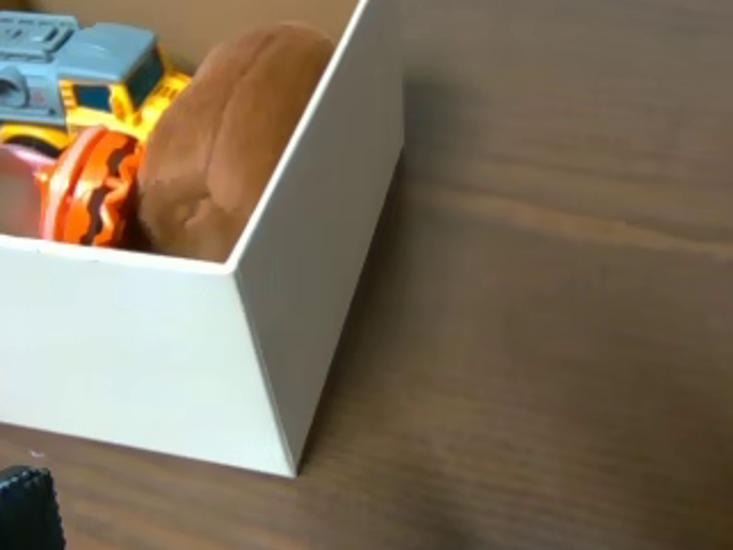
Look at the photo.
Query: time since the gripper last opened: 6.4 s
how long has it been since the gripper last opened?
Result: it's been 6.4 seconds since the gripper last opened.
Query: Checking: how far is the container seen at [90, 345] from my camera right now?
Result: About 21.2 cm from the camera.
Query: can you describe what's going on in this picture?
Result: an open white box sits on a dark brown wood-look surface, with a few things inside it. there's a yellow and bluish grey toy truck, a shiny orange item with dark wavy markings, and a smooth rounded brown object. the right side of the surface is empty, and a bit of something black shows at the bottom left corner.
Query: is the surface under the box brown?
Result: yes, the box is sitting on a brown surface with a wood-grain look.
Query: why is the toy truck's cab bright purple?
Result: the toy truck's cab isn't purple, it's yellow and bluish grey.
